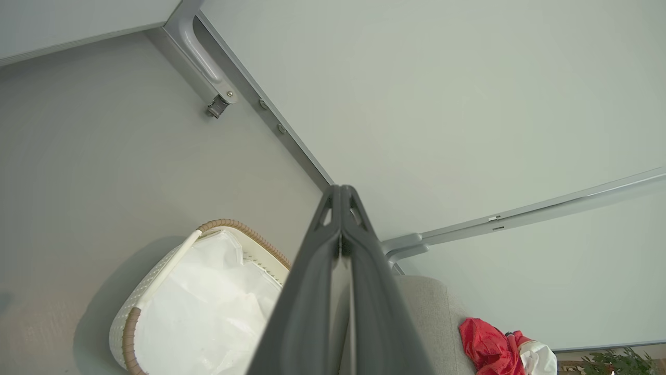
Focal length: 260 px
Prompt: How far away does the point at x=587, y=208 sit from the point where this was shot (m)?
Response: approximately 0.711 meters

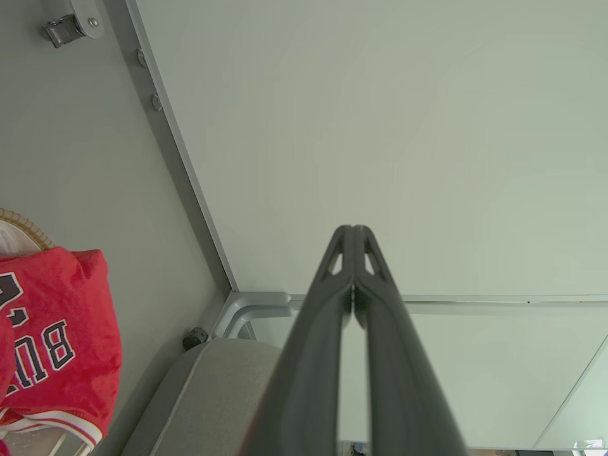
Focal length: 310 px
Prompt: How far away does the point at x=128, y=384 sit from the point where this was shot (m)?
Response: approximately 0.682 meters

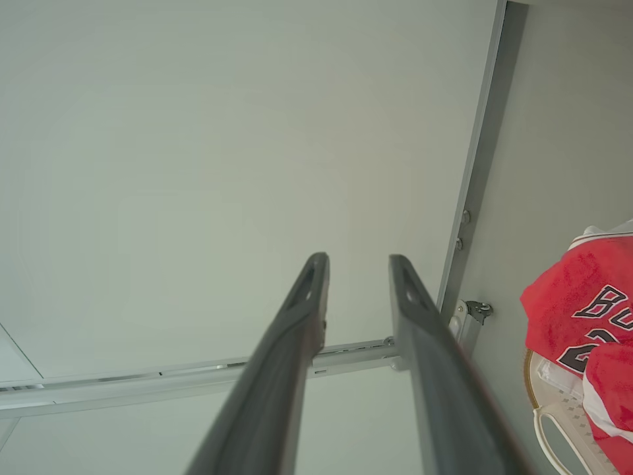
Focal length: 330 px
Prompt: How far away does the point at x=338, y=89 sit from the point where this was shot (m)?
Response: approximately 0.638 meters

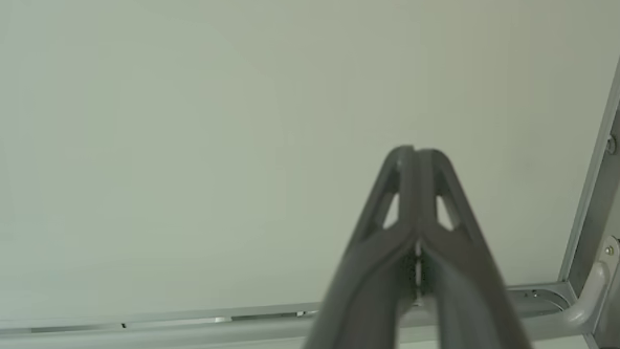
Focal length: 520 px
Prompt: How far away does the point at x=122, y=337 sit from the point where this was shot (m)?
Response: approximately 0.936 meters

